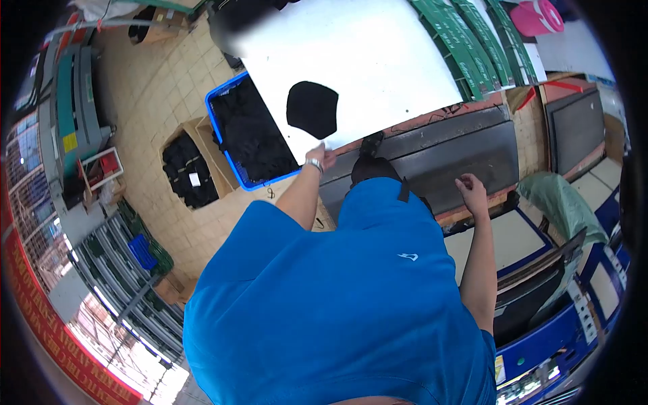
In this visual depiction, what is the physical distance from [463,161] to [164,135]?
266.4 centimetres

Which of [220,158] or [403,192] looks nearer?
[403,192]

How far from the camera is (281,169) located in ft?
3.44

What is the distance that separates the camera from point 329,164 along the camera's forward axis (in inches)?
28.31

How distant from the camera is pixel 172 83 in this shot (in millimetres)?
1277

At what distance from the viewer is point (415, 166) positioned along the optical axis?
4.181 ft

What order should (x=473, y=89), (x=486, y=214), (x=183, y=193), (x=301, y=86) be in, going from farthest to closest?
(x=183, y=193)
(x=301, y=86)
(x=473, y=89)
(x=486, y=214)

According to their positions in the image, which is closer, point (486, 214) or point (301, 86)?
point (486, 214)

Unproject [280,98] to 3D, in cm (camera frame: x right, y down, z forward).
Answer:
(-14.0, -37.0, 65.8)

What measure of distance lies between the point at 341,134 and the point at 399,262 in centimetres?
55.8

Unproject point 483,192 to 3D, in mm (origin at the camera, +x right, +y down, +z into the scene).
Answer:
(429, -28, 420)

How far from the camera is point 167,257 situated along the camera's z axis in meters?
2.39

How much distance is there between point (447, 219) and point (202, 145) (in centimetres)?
182.9

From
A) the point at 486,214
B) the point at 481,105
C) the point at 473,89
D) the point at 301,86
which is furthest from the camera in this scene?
the point at 481,105

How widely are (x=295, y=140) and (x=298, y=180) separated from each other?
302mm

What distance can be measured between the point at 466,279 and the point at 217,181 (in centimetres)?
130.2

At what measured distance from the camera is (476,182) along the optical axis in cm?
44.2

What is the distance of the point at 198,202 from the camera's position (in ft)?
4.24

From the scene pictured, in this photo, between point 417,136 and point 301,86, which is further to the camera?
point 417,136

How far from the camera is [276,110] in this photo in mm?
684

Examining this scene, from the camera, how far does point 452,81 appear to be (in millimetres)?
501

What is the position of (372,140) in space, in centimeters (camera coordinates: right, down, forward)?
(33.4, -39.6, 124.3)

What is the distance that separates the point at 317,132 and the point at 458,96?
0.52m
